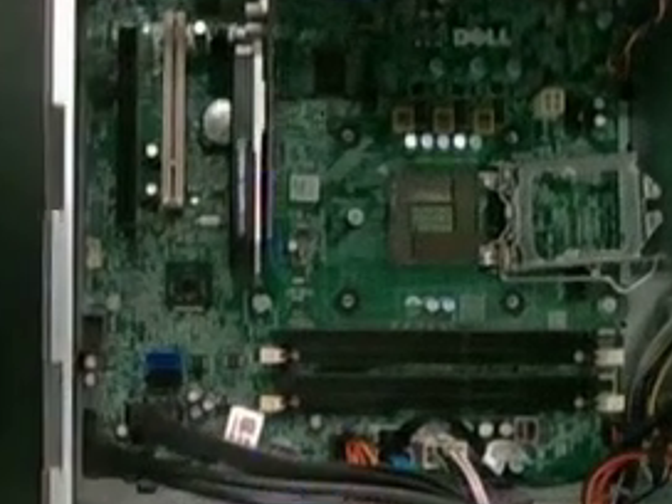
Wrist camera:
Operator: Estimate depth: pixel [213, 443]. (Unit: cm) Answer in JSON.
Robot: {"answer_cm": 36.2}
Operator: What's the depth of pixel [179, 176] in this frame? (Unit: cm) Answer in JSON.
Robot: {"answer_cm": 42.7}
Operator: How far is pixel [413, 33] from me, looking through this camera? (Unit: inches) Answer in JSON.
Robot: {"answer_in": 18.1}
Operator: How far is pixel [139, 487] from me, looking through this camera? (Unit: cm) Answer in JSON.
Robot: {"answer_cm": 43.3}
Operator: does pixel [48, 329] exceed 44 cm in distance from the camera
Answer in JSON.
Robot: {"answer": false}
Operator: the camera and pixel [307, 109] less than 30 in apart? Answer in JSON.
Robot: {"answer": true}
